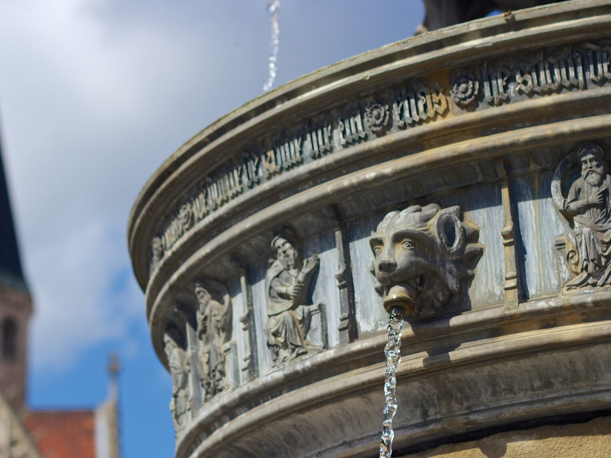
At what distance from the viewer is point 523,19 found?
15.9 feet

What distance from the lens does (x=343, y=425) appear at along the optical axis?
522cm

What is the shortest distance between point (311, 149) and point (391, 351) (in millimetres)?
893

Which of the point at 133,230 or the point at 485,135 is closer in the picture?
the point at 485,135

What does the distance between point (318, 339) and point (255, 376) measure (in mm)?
376

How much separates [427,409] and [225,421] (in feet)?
3.17

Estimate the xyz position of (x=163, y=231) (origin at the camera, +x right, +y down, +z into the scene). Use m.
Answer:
(-0.62, 0.01, 6.08)

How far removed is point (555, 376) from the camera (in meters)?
4.77

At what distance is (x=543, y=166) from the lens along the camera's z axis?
16.1 feet

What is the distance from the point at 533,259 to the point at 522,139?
416 mm

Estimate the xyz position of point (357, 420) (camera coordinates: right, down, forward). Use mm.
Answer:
(193, 711, 5168)

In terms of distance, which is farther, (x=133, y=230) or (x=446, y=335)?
(x=133, y=230)

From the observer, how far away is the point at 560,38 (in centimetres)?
483

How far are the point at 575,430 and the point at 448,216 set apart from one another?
0.87 m

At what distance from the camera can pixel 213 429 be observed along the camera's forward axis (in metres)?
5.69

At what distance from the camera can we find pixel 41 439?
63.4 meters

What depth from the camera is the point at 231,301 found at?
18.7 feet

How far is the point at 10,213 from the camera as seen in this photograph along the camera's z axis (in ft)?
253

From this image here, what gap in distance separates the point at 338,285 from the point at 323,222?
0.83 ft

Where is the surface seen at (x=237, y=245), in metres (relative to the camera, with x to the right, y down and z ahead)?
(-0.27, 0.07, 5.54)

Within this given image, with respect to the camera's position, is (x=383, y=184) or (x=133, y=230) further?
(x=133, y=230)
